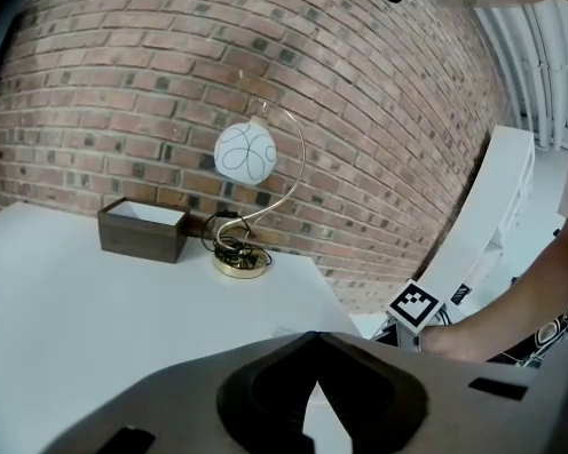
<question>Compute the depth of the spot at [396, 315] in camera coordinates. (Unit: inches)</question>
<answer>6.9 inches.</answer>
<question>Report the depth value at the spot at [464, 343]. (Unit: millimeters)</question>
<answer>113 millimeters.</answer>
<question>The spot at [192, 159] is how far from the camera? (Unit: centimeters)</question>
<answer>44.7 centimeters.</answer>
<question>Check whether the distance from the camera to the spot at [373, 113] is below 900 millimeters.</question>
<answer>Yes.</answer>
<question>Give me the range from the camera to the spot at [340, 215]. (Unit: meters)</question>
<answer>0.624 meters.</answer>
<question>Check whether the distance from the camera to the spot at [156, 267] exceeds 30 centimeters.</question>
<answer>Yes.</answer>
